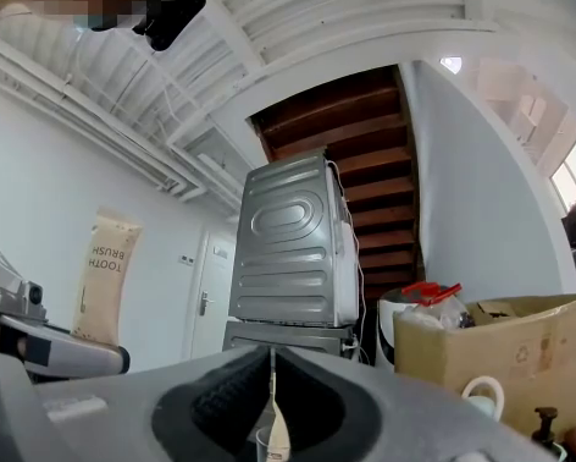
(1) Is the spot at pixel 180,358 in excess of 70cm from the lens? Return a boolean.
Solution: true
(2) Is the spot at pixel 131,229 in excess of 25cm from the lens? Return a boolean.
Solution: false
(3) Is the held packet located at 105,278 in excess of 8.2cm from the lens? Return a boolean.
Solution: true
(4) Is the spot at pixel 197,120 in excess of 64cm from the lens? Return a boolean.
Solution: true
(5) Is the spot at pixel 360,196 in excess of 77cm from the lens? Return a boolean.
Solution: true
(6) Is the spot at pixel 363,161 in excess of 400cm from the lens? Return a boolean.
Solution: false
